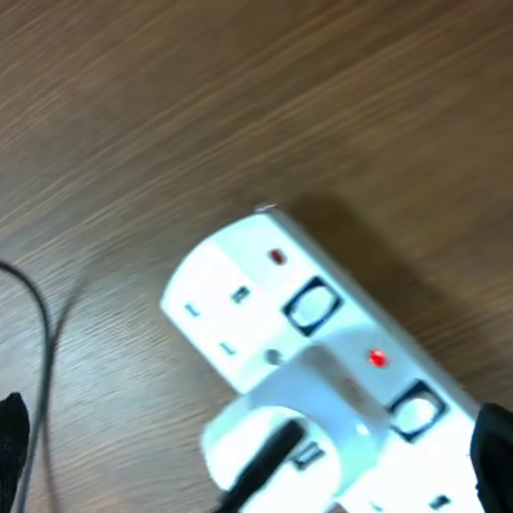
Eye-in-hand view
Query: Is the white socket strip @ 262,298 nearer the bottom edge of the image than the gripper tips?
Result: No.
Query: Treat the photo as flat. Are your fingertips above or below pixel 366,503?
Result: In the photo, the fingertips are above pixel 366,503.
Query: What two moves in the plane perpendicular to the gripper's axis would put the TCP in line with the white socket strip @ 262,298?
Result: It's 0.4 centimetres right and 2.5 centimetres down.
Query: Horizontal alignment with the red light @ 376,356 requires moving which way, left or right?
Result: Confirmed: right.
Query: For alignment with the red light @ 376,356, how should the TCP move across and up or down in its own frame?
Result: Shift 4.9 centimetres right and 4.2 centimetres down.
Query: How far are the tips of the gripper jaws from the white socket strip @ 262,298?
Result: 9.9 centimetres.
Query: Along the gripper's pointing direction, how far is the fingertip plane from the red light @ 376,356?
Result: 7.8 centimetres along the approach axis.
